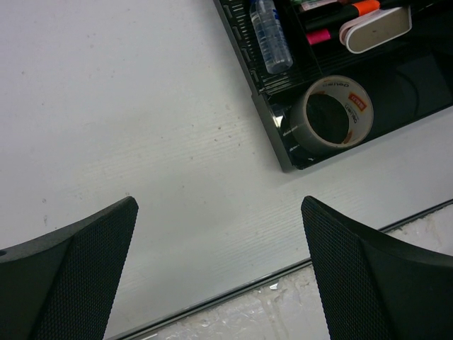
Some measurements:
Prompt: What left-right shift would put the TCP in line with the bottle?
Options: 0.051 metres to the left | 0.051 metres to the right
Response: 0.051 metres to the right

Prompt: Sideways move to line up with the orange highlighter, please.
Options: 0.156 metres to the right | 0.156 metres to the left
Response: 0.156 metres to the right

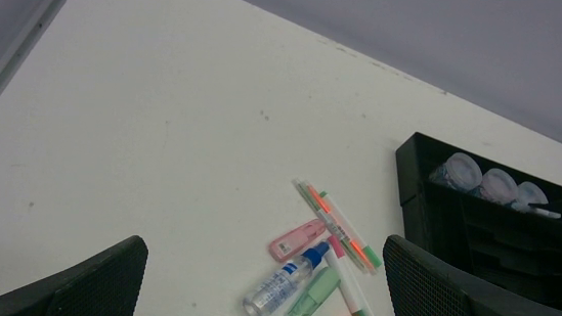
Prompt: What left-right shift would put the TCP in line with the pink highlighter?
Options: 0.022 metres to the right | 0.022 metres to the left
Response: 0.022 metres to the right

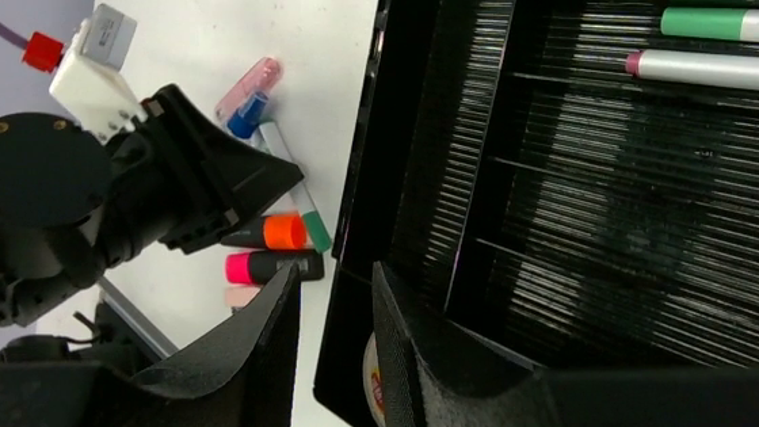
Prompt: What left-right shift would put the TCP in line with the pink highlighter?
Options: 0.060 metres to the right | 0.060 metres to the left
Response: 0.060 metres to the left

